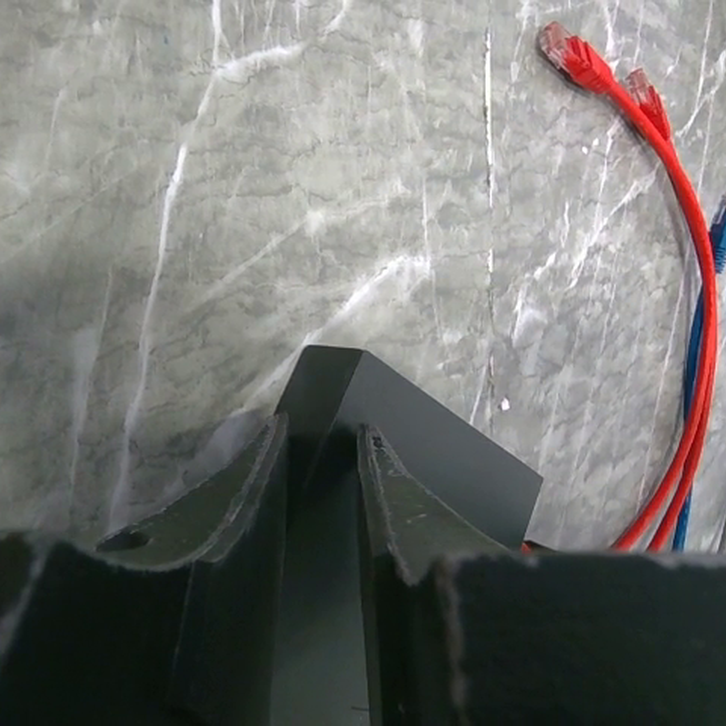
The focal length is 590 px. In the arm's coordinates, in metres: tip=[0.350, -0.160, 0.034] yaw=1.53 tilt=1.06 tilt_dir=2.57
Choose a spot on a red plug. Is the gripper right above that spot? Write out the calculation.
Red plug: pixel (569, 53)
Spot straight below the gripper: (326, 437)
Offset right in the image ≈ 0.137 m
Offset up in the image ≈ 0.147 m
Image right, in the arm's axes = (cos(yaw), sin(yaw)) = (cos(1.53), sin(1.53)) = (0.041, 0.999)
Image up, in the arm's axes = (-sin(yaw), cos(yaw)) = (-0.999, 0.041)
Move = offset right × image right + offset up × image up = 0.137 × (0.041, 0.999) + 0.147 × (-0.999, 0.041) = (-0.141, 0.143) m
New position = tip + move = (0.350, -0.160) + (-0.141, 0.143) = (0.209, -0.017) m
Length of the move = √((-0.141)² + 0.143²) = 0.201 m
Lined up (within 0.02 m)? 0.201 ≥ 0.02, so no
